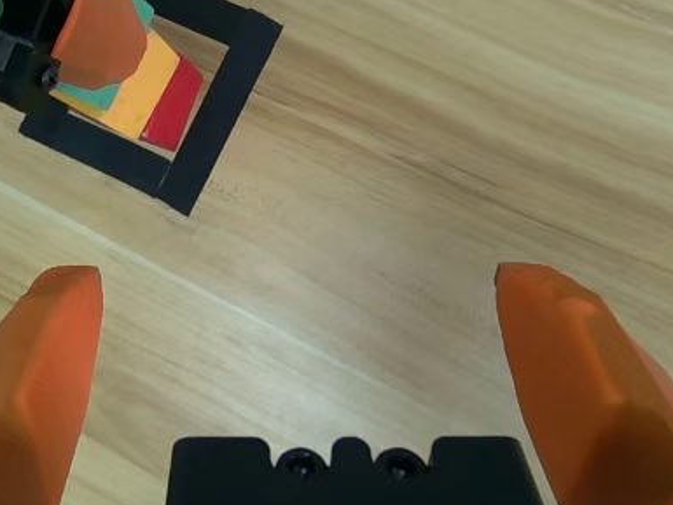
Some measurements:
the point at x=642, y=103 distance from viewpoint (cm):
31.2
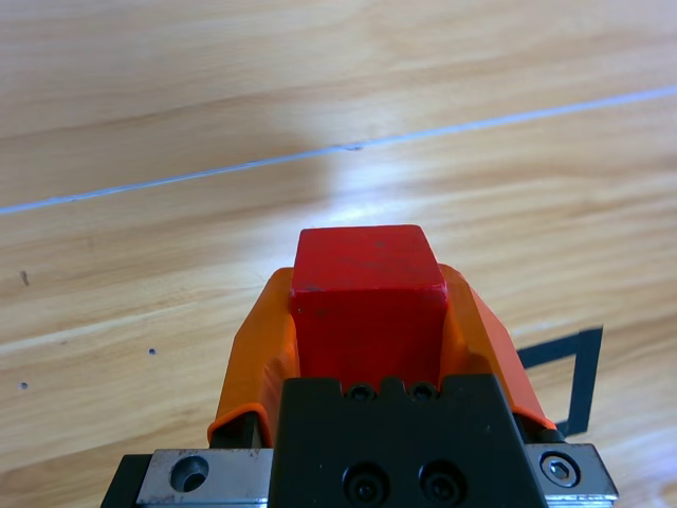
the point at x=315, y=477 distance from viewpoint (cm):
6.3
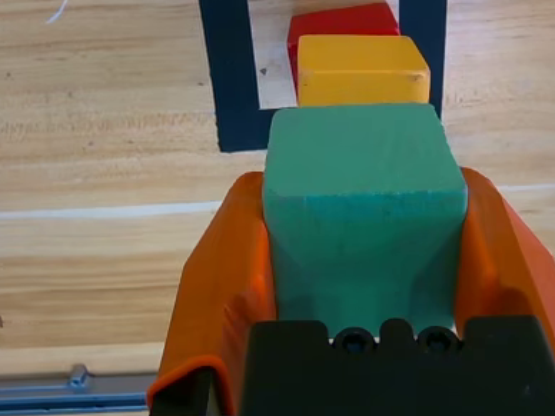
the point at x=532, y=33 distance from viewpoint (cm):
22.5
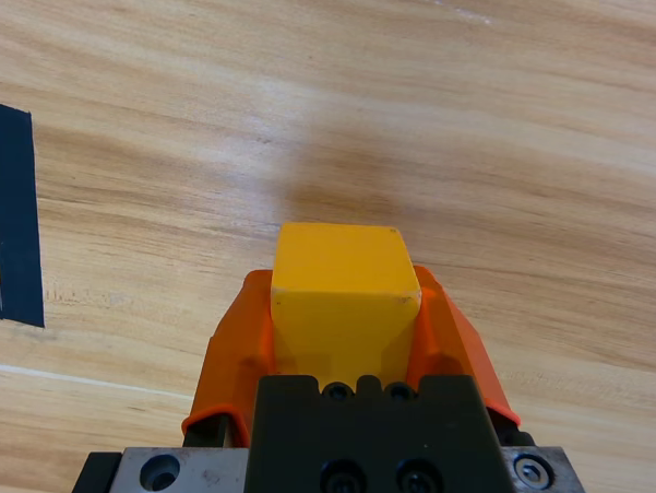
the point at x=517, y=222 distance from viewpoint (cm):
18.6
